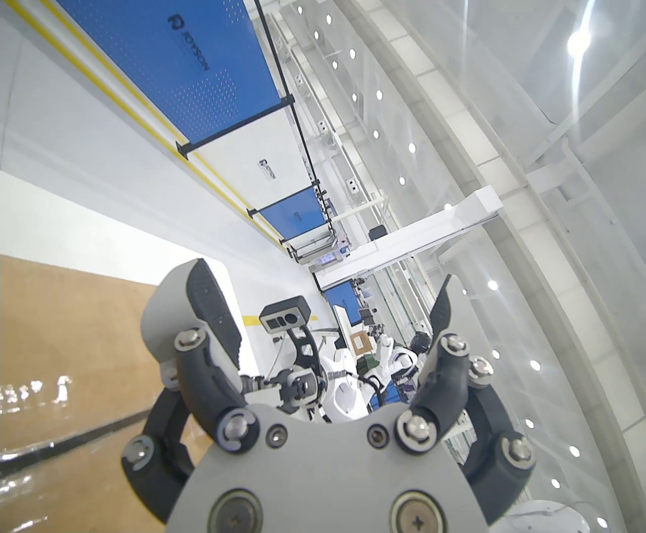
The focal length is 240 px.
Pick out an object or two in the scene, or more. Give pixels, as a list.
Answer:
- box [61, 328]

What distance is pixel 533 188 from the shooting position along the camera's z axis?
173.59 inches

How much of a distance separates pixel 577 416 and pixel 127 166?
798.3 centimetres

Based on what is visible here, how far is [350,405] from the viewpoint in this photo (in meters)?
0.379

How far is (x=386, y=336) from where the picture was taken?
2.554 metres

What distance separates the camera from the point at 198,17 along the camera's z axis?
1.385 m

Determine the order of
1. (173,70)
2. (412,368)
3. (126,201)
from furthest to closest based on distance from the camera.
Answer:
(412,368) > (173,70) > (126,201)

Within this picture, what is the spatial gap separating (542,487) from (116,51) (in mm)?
10151

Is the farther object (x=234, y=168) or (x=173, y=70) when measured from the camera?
(x=234, y=168)

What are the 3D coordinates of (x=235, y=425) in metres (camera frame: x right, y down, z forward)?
(-0.024, 0.041, 0.060)

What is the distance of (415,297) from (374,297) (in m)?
1.118

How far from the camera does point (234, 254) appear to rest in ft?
8.417

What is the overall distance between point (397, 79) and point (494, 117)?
2347 mm

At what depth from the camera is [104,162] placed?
1.285 metres

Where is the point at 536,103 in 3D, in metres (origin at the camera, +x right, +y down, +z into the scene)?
(3.538, -2.810, 3.817)

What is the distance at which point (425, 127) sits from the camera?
5459 mm

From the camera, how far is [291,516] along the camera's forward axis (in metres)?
0.046

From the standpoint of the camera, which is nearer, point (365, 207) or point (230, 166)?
point (230, 166)
